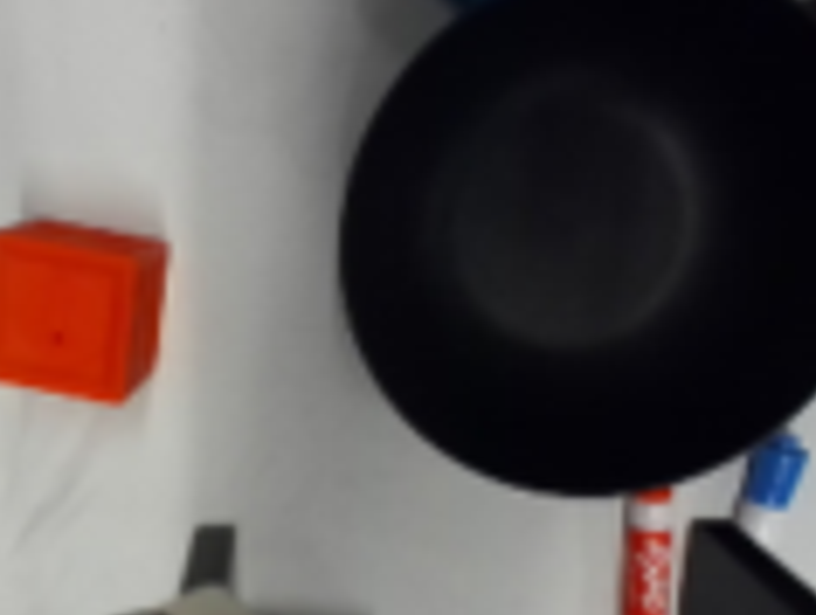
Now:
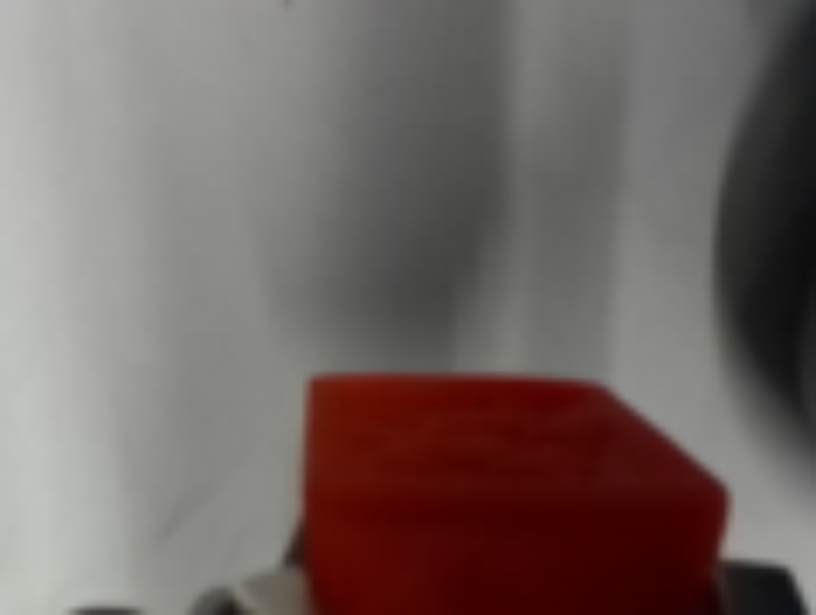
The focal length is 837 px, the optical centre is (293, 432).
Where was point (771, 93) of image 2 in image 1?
[377, 68]
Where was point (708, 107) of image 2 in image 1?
[333, 74]
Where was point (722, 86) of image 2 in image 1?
[342, 60]
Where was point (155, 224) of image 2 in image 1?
out of view
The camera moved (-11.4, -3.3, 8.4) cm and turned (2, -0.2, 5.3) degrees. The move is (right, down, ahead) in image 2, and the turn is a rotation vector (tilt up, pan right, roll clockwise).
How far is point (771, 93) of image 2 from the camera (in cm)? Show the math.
In image 1: (377, 68)
Lens distortion: small
With the camera's turn undone = (377, 68) rotated by (-2, 0.2, -5.3) degrees = (347, 96)
Shift in x = 347 - 771 = -424 px
Pixels from centre = 347 - 293 = 54 px
Depth = (focal length × move right - pixels from centre × move ahead) / shift = (837 × (-11.4) - 54 × 8.4) / (-424) = (-9541.8 - 453.6) / (-424) = -9995.4 / (-424) = 23.6 cm
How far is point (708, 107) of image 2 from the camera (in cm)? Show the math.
In image 1: (333, 74)
Lens distortion: small
With the camera's turn undone = (333, 74) rotated by (-2, 0.2, -5.3) degrees = (304, 106)
Shift in x = 304 - 708 = -404 px
Pixels from centre = 304 - 293 = 11 px
Depth = (focal length × move right - pixels from centre × move ahead) / shift = (837 × (-11.4) - 11 × 8.4) / (-404) = (-9541.8 - 92.4) / (-404) = -9634.2 / (-404) = 23.8 cm
